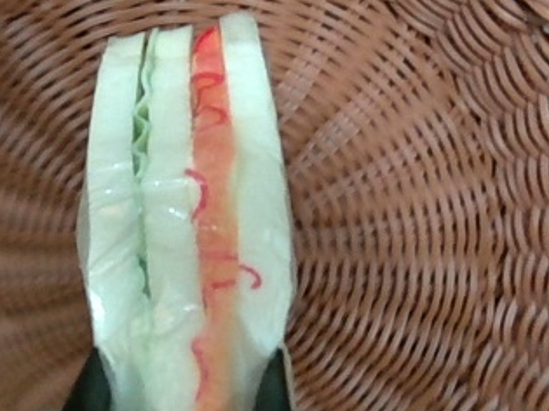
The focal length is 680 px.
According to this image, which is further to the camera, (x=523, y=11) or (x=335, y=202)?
(x=335, y=202)

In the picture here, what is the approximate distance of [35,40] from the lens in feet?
0.79

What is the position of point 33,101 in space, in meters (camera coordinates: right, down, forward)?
(-0.090, -0.039, 0.246)

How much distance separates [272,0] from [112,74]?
84mm

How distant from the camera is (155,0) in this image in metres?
0.24

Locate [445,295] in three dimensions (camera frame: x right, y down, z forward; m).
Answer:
(0.063, 0.033, 0.258)

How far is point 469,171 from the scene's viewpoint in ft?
0.82

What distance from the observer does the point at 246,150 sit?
0.548ft

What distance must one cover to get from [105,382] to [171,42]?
0.09 m

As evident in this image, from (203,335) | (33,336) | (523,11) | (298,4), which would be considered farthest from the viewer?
(33,336)

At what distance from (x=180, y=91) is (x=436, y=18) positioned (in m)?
0.10

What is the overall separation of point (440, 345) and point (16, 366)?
0.544 ft

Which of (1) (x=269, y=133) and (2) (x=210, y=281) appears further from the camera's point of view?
(1) (x=269, y=133)

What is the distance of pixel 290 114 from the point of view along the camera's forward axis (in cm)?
24.4

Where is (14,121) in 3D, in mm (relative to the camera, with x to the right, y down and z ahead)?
(-98, -32, 247)

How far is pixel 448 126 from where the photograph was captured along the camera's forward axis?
9.63 inches

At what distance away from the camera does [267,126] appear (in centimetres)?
17.2

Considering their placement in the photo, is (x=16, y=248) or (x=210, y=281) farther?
(x=16, y=248)

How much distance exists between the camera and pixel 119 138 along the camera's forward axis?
16.5cm

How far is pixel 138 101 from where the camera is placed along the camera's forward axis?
6.76 inches

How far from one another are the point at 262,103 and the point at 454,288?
123 mm

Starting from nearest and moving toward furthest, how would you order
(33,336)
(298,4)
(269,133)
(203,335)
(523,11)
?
(203,335), (269,133), (523,11), (298,4), (33,336)

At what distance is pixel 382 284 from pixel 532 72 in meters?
0.09
